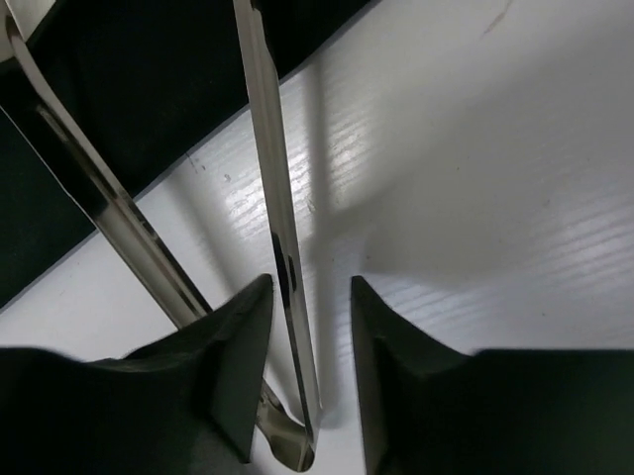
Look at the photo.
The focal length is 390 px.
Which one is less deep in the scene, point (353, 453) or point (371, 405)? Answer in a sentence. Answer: In the depth comparison of point (353, 453) and point (371, 405), the closer one is point (371, 405).
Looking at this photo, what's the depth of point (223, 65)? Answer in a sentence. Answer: The camera is separated from point (223, 65) by 13.0 cm.
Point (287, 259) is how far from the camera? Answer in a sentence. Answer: Point (287, 259) has a depth from the camera of 14.8 cm.
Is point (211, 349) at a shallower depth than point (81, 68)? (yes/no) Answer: Yes
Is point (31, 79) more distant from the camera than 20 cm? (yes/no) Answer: No
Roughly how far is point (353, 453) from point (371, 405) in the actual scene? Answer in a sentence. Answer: The distance from point (353, 453) to point (371, 405) is 14.9 cm.
